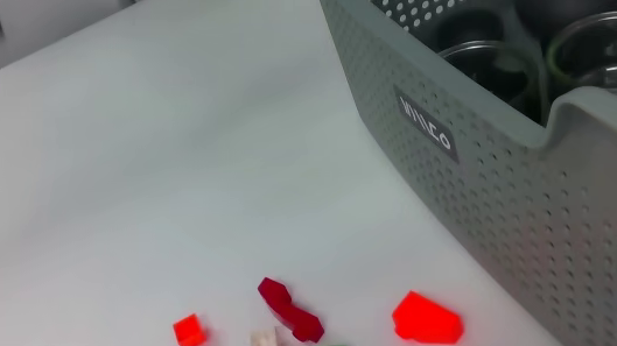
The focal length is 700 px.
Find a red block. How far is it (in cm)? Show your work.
Pixel: (423, 322)
Endpoints: (418, 342), (437, 304)
Size in the image = √((437 − 418)² + (342 − 304)²) = 42 px
Actual size ≈ 2.2 cm
Depth = focal length × actual size / size in the image = 700 × 2.2 / 42 = 36.7 cm
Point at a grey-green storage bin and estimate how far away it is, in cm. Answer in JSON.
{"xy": [521, 189], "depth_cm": 29.5}
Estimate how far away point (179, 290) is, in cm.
46.8
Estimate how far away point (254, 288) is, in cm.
44.7
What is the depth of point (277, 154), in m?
0.532
